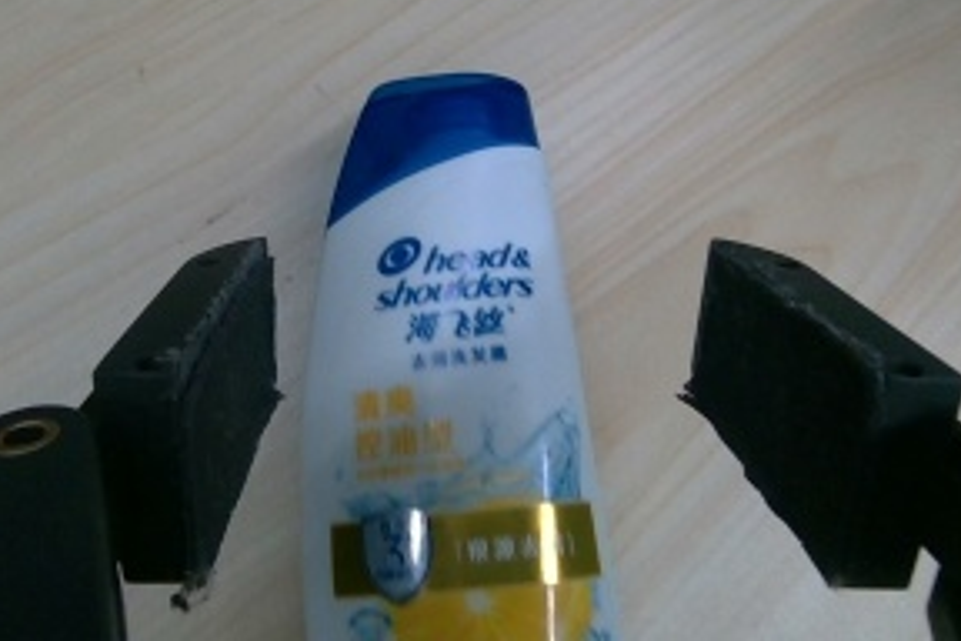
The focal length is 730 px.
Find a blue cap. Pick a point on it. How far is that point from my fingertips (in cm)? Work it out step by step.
Where the fingertips would meet: at (485, 288), depth ≈ 11.4 cm
Blue cap: at (445, 115), depth ≈ 16.6 cm
Forward = object depth − fingertip depth = 16.6 − 11.4 = 5.2 cm
Right of the fingertips ≈ -0.5 cm
Down from the fingertips ≈ -3.6 cm
Distance = √(forward² + right² + down²) = √(5.2² + (-0.5)² + (-3.6)²) = 6.3 cm
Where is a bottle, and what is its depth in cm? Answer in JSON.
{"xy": [455, 545], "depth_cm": 13.1}
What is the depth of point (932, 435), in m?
0.069
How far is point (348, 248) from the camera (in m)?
0.158
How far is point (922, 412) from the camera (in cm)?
6.8
